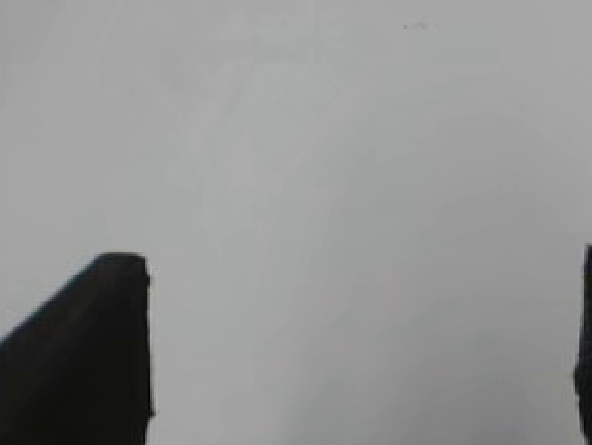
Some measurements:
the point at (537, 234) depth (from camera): 0.382 m
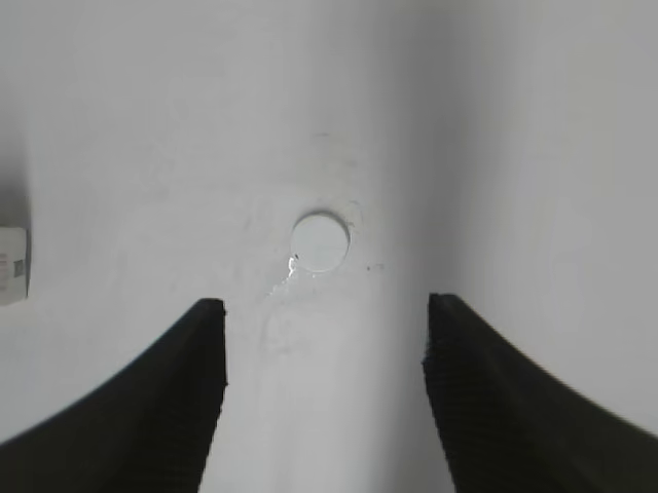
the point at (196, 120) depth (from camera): 0.328 m
